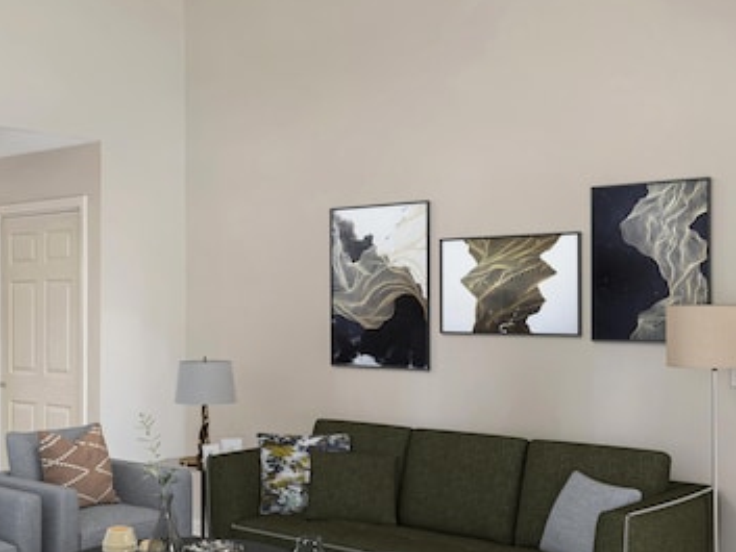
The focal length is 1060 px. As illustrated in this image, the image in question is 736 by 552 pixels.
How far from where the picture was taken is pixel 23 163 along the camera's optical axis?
658 cm

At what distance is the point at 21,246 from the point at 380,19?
2759 millimetres

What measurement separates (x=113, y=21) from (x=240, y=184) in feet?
4.00

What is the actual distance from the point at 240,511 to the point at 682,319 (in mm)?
2350

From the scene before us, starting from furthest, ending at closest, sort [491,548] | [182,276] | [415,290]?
[182,276] > [415,290] > [491,548]

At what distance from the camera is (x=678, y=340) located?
4.19 metres

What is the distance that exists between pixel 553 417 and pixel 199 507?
7.80 ft

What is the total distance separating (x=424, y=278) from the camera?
554 centimetres

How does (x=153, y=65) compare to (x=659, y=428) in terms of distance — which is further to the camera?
(x=153, y=65)

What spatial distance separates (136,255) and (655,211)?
10.2 ft

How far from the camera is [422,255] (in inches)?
218

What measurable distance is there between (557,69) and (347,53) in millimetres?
1323

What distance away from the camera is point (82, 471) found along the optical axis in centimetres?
512

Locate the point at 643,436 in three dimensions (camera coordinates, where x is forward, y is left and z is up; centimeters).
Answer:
(479, -120, -70)

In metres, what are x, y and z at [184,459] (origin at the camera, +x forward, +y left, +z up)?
(6.17, 1.07, -1.07)

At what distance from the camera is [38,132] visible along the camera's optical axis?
18.9ft

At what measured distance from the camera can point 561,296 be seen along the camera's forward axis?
5.02m

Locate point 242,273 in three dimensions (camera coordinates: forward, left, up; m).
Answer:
(6.33, 0.75, 0.01)

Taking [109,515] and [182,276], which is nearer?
[109,515]

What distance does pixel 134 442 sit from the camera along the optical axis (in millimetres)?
6334

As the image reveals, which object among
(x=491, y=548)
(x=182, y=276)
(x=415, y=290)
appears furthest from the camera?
(x=182, y=276)

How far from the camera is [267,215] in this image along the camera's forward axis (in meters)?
6.22

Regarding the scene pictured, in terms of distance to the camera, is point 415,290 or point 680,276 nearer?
point 680,276
